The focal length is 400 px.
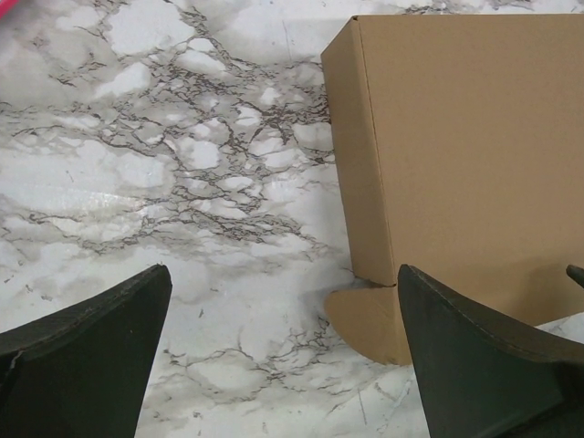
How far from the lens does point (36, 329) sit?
3.49 inches

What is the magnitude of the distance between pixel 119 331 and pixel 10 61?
0.810 feet

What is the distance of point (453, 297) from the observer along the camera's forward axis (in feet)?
0.344

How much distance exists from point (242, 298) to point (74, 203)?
13.5 cm

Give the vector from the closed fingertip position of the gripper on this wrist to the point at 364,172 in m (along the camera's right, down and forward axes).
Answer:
(0.055, -0.053, 0.129)

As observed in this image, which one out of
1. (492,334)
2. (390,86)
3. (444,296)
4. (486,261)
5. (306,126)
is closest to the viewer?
(492,334)

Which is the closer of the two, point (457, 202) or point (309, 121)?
point (457, 202)

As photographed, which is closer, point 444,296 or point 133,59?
point 444,296

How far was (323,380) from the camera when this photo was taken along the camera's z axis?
12.54 inches

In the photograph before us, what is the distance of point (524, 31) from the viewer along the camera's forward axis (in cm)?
29.4

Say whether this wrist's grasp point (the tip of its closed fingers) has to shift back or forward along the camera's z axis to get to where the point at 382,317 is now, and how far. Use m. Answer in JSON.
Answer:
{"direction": "forward", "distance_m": 0.124}

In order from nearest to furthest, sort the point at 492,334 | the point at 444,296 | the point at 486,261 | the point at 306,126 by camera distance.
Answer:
the point at 492,334, the point at 444,296, the point at 486,261, the point at 306,126

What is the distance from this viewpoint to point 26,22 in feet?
0.870

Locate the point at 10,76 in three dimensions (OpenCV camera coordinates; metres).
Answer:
(-0.185, -0.094, 0.263)

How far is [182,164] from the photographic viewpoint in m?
0.291

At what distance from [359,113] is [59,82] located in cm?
20.5

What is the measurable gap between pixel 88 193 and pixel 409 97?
230 mm

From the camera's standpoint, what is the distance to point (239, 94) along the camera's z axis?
30.2 cm

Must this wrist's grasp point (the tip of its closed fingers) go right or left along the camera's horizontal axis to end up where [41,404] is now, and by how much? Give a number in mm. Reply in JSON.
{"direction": "left", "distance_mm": 45}

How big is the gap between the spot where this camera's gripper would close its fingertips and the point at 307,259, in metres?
0.167

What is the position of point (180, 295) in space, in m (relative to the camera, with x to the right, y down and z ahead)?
(-0.081, 0.056, 0.290)

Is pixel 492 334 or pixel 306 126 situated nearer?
pixel 492 334

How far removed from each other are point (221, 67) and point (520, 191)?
0.245 m

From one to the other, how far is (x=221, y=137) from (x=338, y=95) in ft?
0.307

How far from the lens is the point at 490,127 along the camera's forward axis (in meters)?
0.286

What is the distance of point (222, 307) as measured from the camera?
298mm

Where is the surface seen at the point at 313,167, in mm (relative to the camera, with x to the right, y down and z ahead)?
(17, -41, 317)
